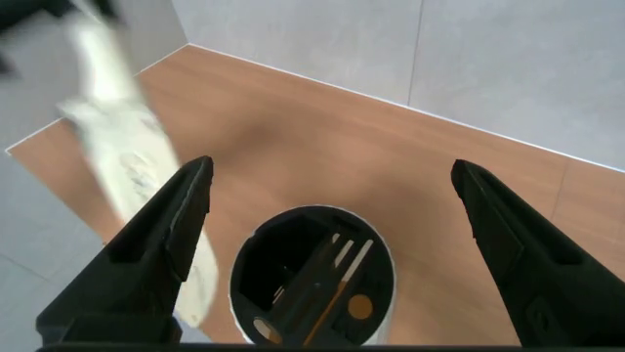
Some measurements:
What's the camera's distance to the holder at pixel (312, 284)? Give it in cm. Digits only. 27.1
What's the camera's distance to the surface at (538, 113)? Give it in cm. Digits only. 56.8
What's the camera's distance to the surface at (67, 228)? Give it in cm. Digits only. 97.3
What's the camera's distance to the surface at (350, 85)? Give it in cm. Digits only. 80.3
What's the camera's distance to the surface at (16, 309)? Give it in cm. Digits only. 94.8
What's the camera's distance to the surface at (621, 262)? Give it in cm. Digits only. 44.9
